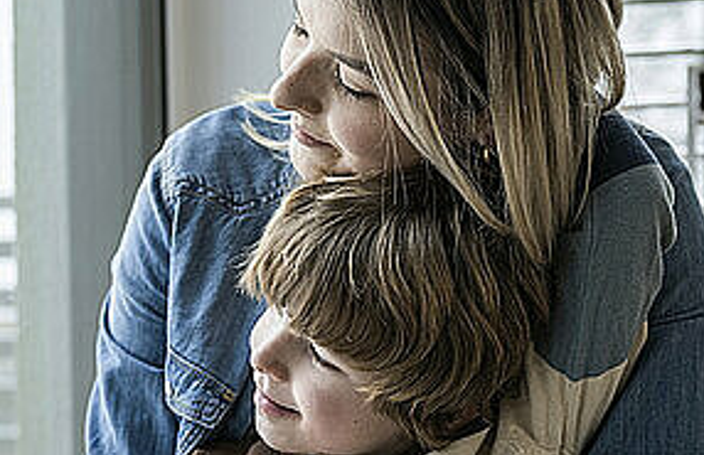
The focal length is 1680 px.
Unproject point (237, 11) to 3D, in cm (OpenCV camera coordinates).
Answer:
(-16, -29, 229)

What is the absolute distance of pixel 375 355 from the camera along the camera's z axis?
1183 mm

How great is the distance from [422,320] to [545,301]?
0.11m

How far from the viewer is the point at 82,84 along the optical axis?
2.10 metres

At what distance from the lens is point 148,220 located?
142 centimetres

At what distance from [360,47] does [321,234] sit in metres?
0.14

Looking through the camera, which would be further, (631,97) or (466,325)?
(631,97)

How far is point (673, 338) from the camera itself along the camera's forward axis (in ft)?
4.15

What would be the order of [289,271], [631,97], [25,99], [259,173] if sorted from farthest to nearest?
1. [631,97]
2. [25,99]
3. [259,173]
4. [289,271]

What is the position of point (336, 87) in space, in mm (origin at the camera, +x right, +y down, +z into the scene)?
(-12, -103, 1242)

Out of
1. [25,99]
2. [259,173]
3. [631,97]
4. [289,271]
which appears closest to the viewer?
[289,271]

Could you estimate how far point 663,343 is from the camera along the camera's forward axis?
1264 millimetres

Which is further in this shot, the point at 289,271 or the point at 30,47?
the point at 30,47

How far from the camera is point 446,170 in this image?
119 cm

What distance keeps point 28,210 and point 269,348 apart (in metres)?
0.85

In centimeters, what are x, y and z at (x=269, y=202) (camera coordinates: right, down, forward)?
(-7, -2, 139)

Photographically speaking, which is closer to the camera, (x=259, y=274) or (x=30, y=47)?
(x=259, y=274)

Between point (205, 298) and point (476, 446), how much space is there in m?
0.26

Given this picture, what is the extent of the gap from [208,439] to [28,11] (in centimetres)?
87

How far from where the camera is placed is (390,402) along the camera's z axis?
1.21 meters

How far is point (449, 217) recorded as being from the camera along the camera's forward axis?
3.98 feet

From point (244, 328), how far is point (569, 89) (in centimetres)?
32

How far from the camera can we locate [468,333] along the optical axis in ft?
3.90
